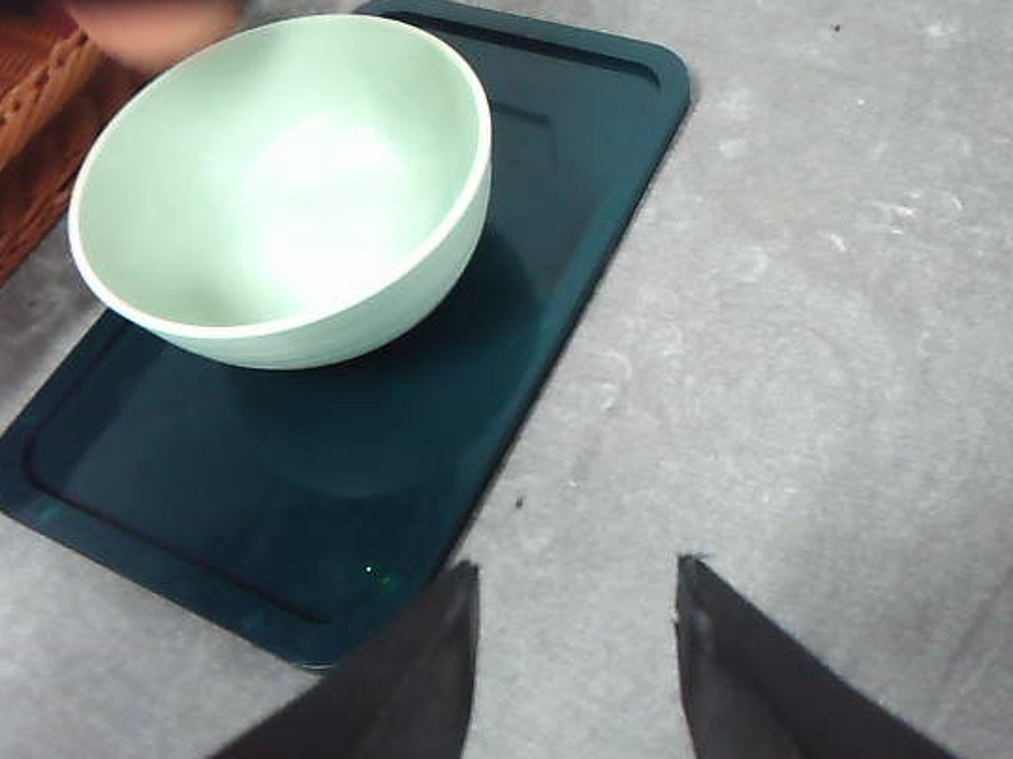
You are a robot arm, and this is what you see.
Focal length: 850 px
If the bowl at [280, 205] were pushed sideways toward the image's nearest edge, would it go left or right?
left
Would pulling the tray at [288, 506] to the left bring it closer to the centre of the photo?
no
